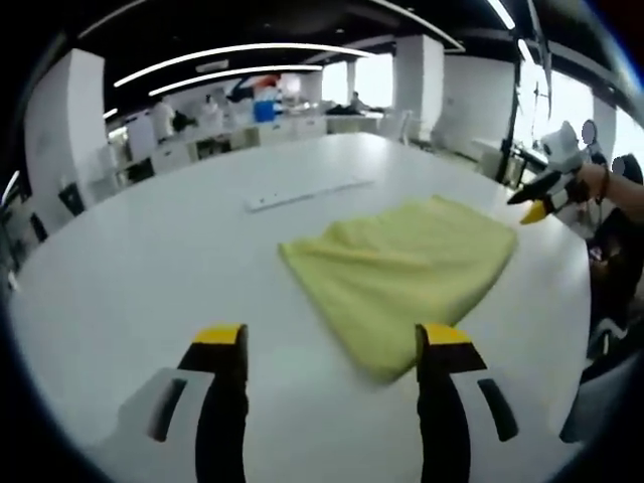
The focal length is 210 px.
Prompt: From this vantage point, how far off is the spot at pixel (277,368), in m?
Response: 0.154 meters

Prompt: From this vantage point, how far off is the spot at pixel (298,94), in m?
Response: 5.023 meters

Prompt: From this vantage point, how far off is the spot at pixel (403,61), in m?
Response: 3.302 meters

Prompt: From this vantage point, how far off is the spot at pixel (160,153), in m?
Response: 1.428 meters

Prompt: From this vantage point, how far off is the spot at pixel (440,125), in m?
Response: 2.970 meters

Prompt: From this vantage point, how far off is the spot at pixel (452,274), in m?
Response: 0.234 meters

